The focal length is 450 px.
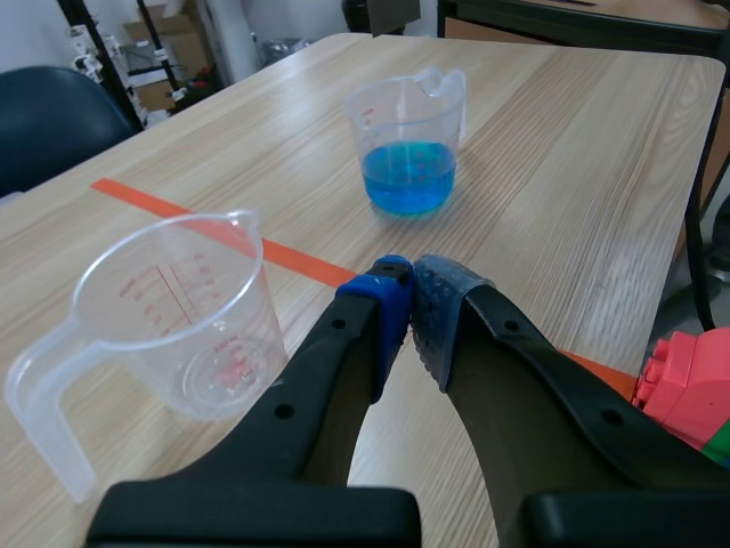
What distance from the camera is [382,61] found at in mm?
680

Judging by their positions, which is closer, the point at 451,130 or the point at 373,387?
the point at 373,387

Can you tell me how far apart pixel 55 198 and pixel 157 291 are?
31.1 centimetres

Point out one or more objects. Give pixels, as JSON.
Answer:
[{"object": "clear cup", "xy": [177, 321]}]

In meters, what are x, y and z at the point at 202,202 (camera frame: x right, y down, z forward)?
(-0.159, -0.076, 0.427)

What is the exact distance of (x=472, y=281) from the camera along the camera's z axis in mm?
101

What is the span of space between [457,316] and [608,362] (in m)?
0.20

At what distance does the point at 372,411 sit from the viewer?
245 mm

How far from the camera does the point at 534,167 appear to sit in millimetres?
410

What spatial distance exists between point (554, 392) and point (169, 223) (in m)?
0.23

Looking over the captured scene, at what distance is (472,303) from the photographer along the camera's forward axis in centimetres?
9.3

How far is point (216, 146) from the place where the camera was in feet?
1.70

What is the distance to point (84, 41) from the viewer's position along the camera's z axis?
5.075 feet

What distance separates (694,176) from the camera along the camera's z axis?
37.4 cm

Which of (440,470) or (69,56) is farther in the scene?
(69,56)

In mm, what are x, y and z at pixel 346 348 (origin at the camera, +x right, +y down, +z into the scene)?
(-4, 12, 80)

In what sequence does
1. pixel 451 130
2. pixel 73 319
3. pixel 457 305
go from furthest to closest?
pixel 451 130 → pixel 73 319 → pixel 457 305

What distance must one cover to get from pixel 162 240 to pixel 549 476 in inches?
9.22
